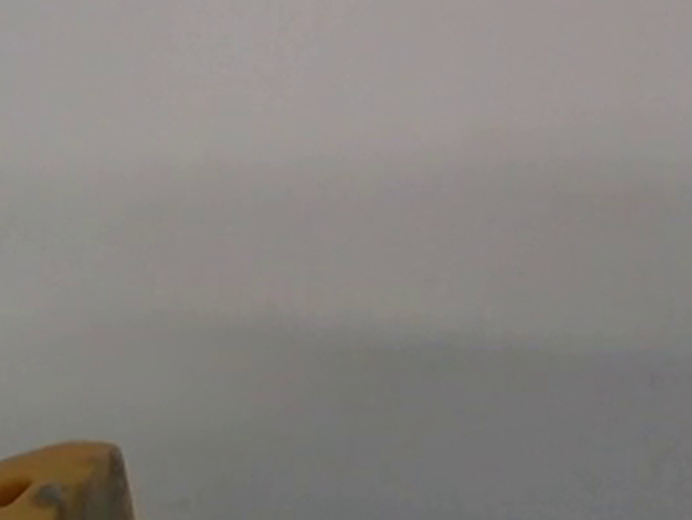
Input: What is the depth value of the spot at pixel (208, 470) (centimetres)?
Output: 30.3 cm
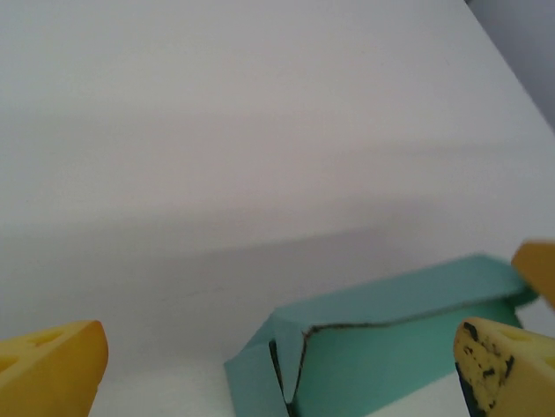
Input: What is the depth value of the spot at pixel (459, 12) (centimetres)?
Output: 60.7 cm
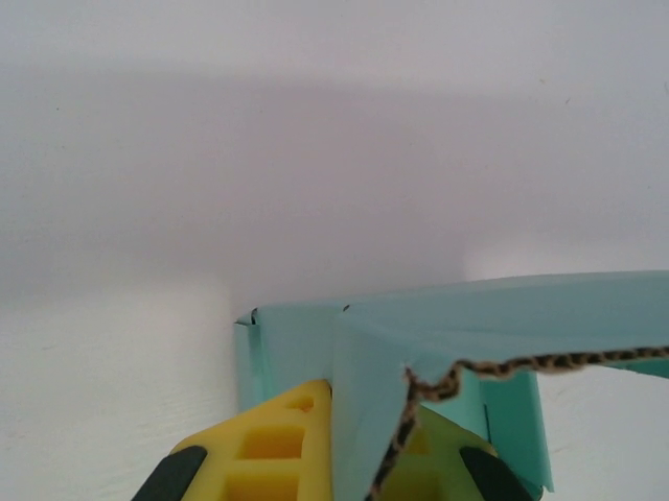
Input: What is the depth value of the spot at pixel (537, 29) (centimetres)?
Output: 34.8 cm
